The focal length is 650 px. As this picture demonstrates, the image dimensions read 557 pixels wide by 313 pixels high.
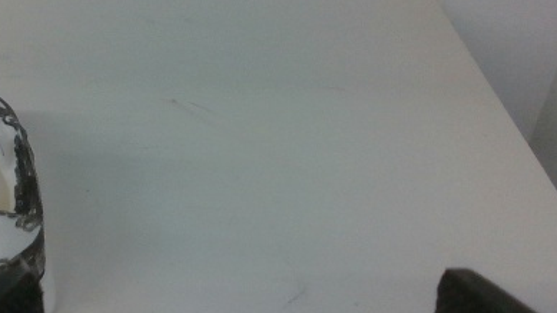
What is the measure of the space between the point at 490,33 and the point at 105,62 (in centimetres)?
40.4

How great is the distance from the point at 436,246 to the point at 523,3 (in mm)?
398

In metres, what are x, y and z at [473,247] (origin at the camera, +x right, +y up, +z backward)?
(0.103, -0.049, -0.362)

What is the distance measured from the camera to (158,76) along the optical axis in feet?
1.537

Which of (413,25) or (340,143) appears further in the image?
(413,25)

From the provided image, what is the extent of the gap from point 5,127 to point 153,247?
101 millimetres

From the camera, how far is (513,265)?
355mm

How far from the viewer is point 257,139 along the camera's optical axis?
1.371 feet

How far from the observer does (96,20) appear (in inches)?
20.91

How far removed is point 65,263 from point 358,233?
155 millimetres

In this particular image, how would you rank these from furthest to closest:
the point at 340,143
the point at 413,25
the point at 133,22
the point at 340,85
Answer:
1. the point at 413,25
2. the point at 133,22
3. the point at 340,85
4. the point at 340,143

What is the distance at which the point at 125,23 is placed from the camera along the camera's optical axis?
53.2cm

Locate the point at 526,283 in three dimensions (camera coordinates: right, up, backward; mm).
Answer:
(124, -64, -346)

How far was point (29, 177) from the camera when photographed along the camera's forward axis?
0.874 feet

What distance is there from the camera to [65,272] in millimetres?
306

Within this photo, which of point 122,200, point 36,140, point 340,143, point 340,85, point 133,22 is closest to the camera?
point 122,200

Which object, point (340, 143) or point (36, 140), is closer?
point (36, 140)

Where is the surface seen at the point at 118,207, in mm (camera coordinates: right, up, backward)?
(-87, -28, -348)

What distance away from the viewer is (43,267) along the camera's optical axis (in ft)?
0.940

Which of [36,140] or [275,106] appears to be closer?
[36,140]

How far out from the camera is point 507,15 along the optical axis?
26.46 inches

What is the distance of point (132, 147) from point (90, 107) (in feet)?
0.179

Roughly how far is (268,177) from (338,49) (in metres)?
0.189
